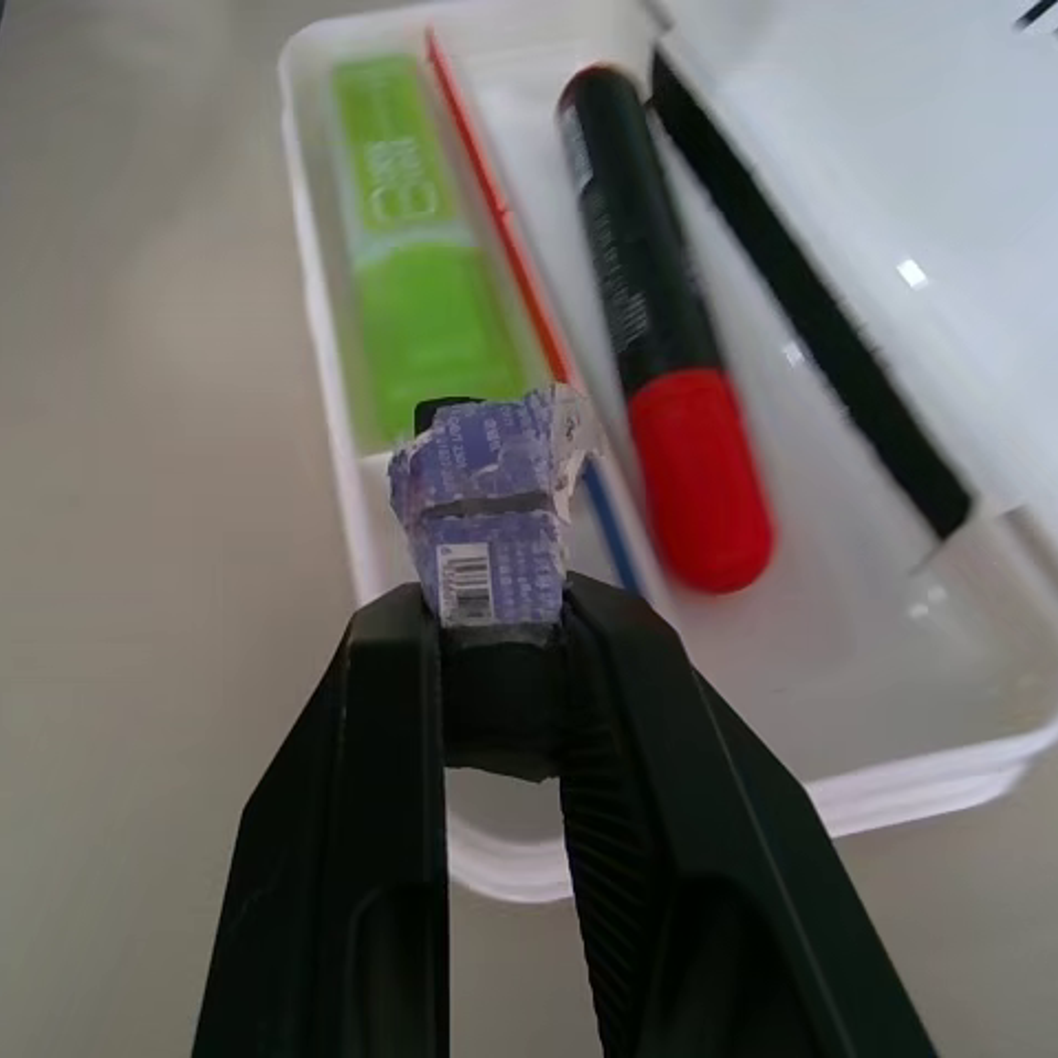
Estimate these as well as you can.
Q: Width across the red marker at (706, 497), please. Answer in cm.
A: 1.7
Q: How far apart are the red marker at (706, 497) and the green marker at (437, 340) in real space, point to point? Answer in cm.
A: 5.4
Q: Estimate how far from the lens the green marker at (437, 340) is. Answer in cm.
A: 15.5
